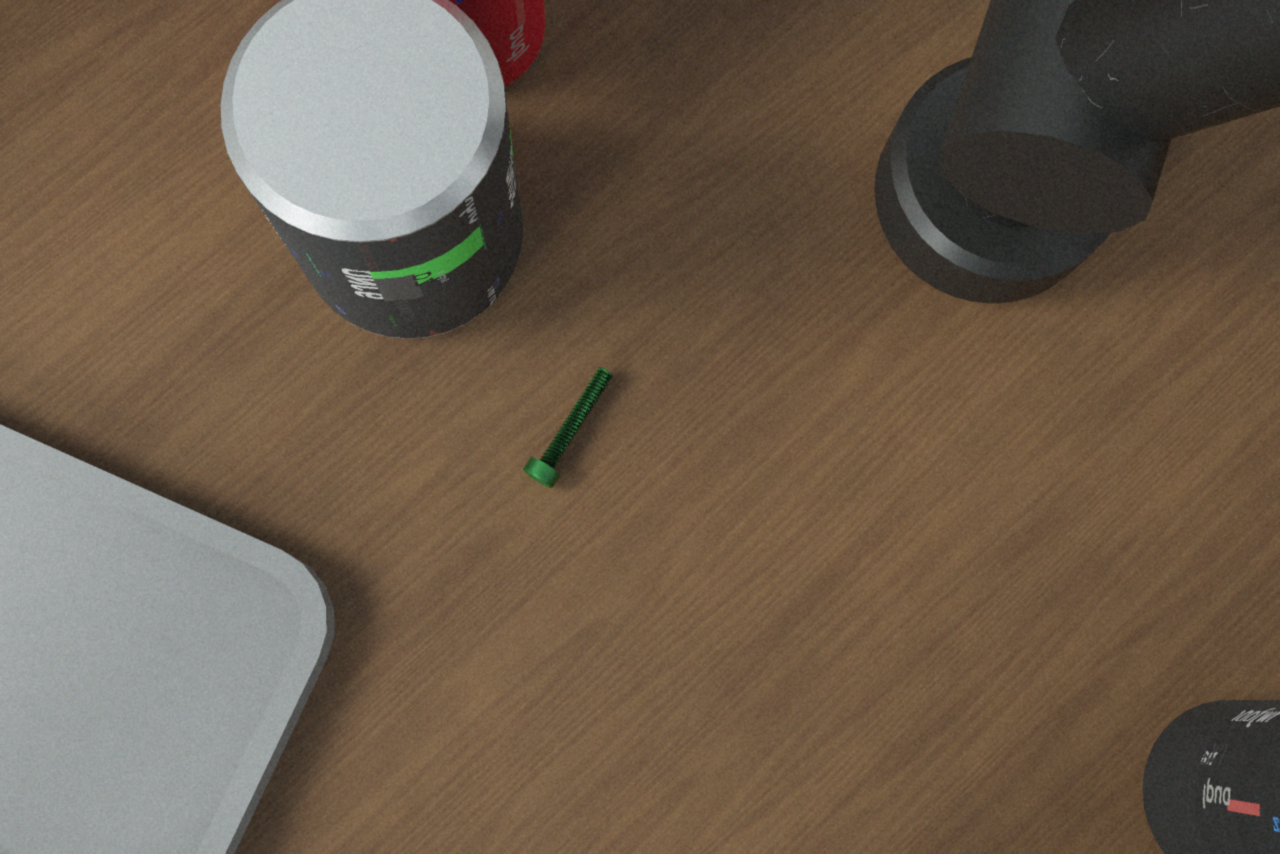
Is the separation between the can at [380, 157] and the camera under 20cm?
no
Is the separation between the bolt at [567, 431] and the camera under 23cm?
no
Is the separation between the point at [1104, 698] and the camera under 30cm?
no
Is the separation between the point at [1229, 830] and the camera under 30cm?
no
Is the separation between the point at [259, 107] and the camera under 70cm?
yes
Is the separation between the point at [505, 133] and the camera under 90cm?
yes
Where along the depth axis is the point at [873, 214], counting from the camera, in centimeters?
48.4cm
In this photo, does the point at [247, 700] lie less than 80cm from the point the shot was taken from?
yes
